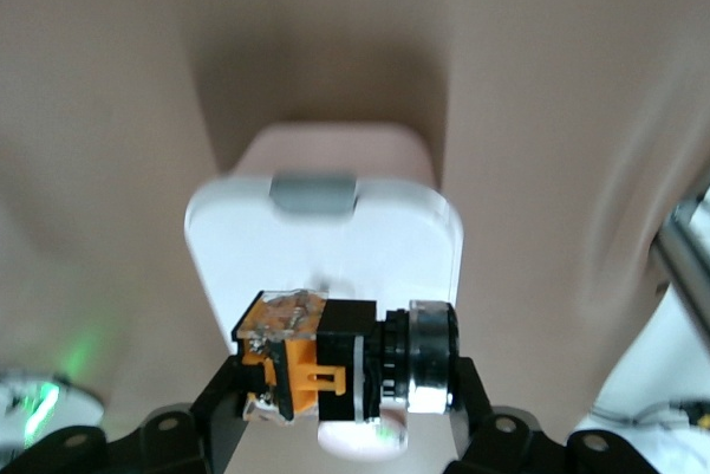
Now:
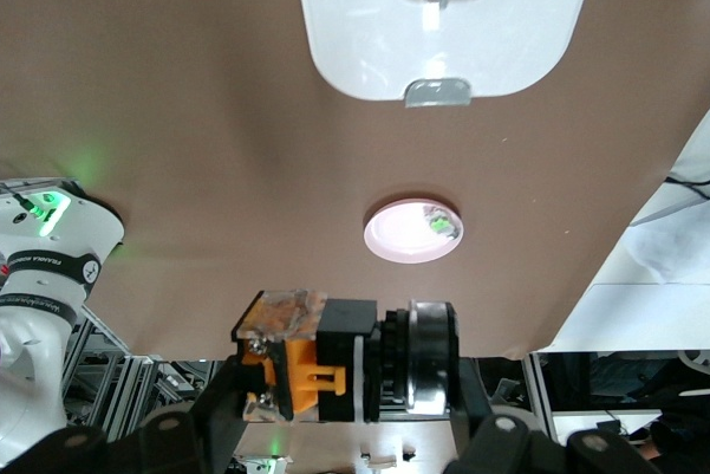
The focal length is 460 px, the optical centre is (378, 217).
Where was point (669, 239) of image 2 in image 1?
hidden
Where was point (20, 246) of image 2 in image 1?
[5, 437]
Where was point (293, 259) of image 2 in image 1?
[256, 439]
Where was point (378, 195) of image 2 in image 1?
hidden
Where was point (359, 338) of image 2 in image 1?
moved
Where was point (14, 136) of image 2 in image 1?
[20, 343]
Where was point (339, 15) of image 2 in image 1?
hidden
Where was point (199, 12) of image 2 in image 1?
[173, 284]
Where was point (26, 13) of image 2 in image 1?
[41, 276]
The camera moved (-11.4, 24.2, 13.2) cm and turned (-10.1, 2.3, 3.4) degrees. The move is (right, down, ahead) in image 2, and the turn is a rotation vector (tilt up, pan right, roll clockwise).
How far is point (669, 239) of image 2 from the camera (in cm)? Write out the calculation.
Match in image 1: hidden, so can't triangulate
Depth ~ 90.1 cm
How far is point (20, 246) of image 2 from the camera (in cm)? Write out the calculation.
Match in image 1: (5, 437)
Lens distortion: small
Without the rotation = (5, 437) rotated by (10.1, -2.3, -3.4) degrees = (12, 370)
Parallax in y = 370 - 246 = 124 px
Pixels from centre = 370 - 217 = 153 px
Depth = (focal length * move down - pixels from centre * move ahead) / parallax = (460 * 24.2 - 153 * 13.2) / 124 = (11132 - 2019.6) / 124 = 9112.4 / 124 = 73.5 cm
